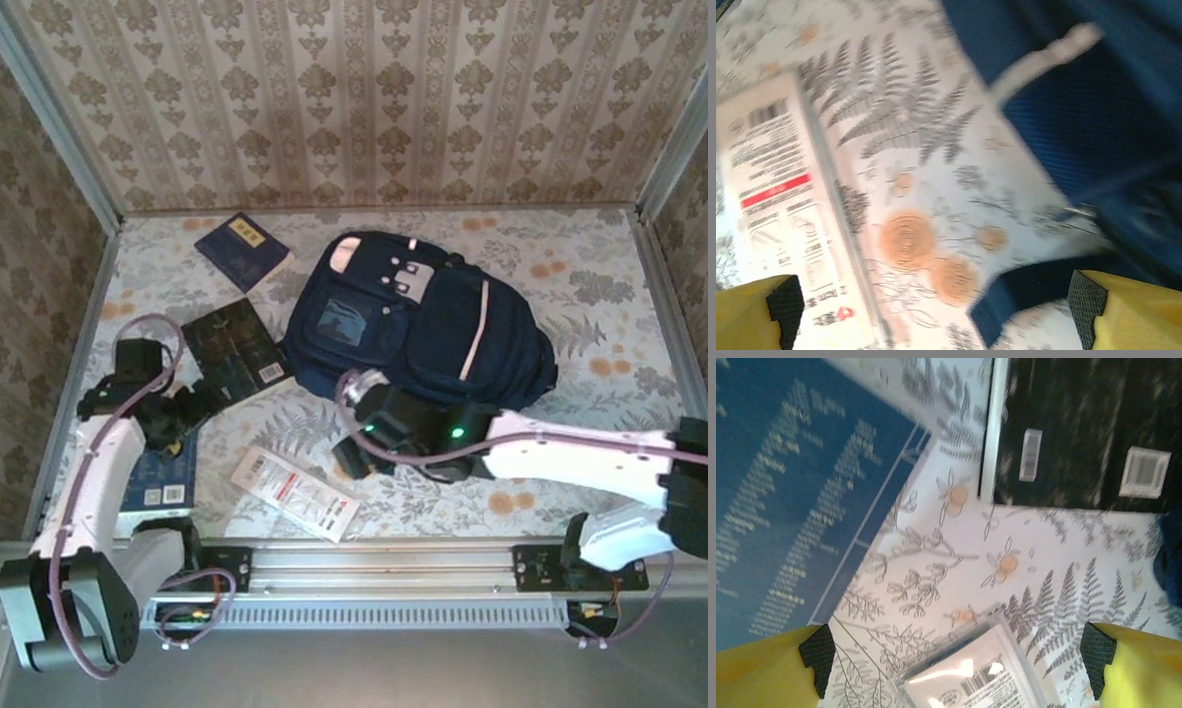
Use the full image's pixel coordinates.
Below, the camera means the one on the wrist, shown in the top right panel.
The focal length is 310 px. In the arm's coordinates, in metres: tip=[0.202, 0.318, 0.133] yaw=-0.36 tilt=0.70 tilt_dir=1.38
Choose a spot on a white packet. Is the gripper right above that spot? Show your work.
White packet: pixel (779, 210)
Spot straight below the gripper: (959, 266)
Offset right in the picture ~ -0.132 m
Offset up in the picture ~ 0.042 m
Picture right, in the arm's axes = (cos(yaw), sin(yaw)) = (cos(-0.36), sin(-0.36)) = (0.936, -0.352)
Picture up, in the arm's axes = (-sin(yaw), cos(yaw)) = (0.352, 0.936)
Move = offset right * picture right + offset up * picture up = -0.132 * (0.936, -0.352) + 0.042 * (0.352, 0.936) = (-0.109, 0.086) m
New position = tip + move = (0.202, 0.318) + (-0.109, 0.086) = (0.093, 0.404) m
Distance to move = sqrt((-0.109)**2 + 0.086**2) = 0.139 m
Lined up (within 0.02 m)? 0.139 >= 0.02, so no
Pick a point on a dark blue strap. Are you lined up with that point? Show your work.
Dark blue strap: pixel (1032, 293)
Spot straight below the gripper: (959, 266)
Offset right in the picture ~ 0.043 m
Offset up in the picture ~ -0.014 m
Picture right, in the arm's axes = (cos(yaw), sin(yaw)) = (cos(-0.36), sin(-0.36)) = (0.936, -0.352)
Picture up, in the arm's axes = (-sin(yaw), cos(yaw)) = (0.352, 0.936)
Move = offset right * picture right + offset up * picture up = 0.043 * (0.936, -0.352) + (-0.014) * (0.352, 0.936) = (0.035, -0.028) m
New position = tip + move = (0.202, 0.318) + (0.035, -0.028) = (0.237, 0.290) m
Distance to move = sqrt(0.035**2 + (-0.028)**2) = 0.045 m
Lined up (within 0.02 m)? 0.045 >= 0.02, so no
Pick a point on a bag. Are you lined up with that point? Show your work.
Bag: pixel (1087, 76)
Spot straight below the gripper: (959, 266)
Offset right in the picture ~ 0.074 m
Offset up in the picture ~ 0.097 m
Picture right, in the arm's axes = (cos(yaw), sin(yaw)) = (cos(-0.36), sin(-0.36)) = (0.936, -0.352)
Picture up, in the arm's axes = (-sin(yaw), cos(yaw)) = (0.352, 0.936)
Move = offset right * picture right + offset up * picture up = 0.074 * (0.936, -0.352) + 0.097 * (0.352, 0.936) = (0.103, 0.065) m
New position = tip + move = (0.202, 0.318) + (0.103, 0.065) = (0.305, 0.383) m
Distance to move = sqrt(0.103**2 + 0.065**2) = 0.122 m
Lined up (within 0.02 m)? 0.122 >= 0.02, so no
